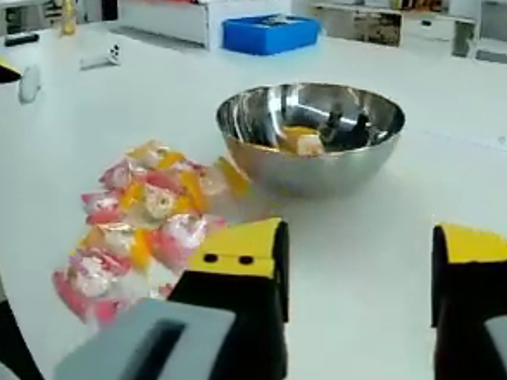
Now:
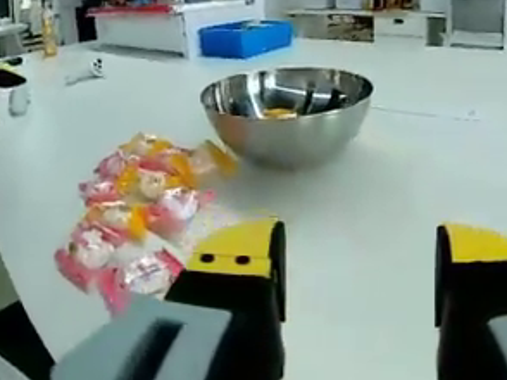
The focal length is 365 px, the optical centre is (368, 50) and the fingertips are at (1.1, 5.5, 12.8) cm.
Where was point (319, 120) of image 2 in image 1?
[346, 157]
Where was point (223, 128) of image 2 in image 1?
[239, 154]
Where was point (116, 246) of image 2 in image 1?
[118, 275]
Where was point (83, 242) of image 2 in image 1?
[83, 270]
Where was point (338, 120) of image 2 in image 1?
[366, 156]
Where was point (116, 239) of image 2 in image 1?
[118, 268]
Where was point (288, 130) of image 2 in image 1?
[311, 164]
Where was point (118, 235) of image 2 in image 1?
[119, 265]
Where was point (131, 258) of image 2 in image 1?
[134, 291]
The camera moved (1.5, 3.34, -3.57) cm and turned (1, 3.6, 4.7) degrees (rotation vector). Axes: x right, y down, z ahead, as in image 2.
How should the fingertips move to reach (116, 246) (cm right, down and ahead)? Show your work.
Same point in image 1: (118, 275)
Lens distortion: too large to triangulate
Depth by eye: about 21.2 cm
Right of the camera: about -20.7 cm
Down from the camera: about 16.1 cm
Offset = (right, down, depth) - fingertips = (-20.7, 16.1, 21.2) - (1.1, 5.5, 12.8) = (-21.8, 10.6, 8.4) cm
If I closed now, would that point be between the fingertips? no
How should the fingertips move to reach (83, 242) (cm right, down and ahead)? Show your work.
Same point in image 1: (83, 270)
Lens distortion: too large to triangulate
Depth by eye: about 19.1 cm
Right of the camera: about -22.7 cm
Down from the camera: about 15.3 cm
Offset = (right, down, depth) - fingertips = (-22.7, 15.3, 19.1) - (1.1, 5.5, 12.8) = (-23.8, 9.8, 6.3) cm
If I closed now, would that point be between the fingertips? no
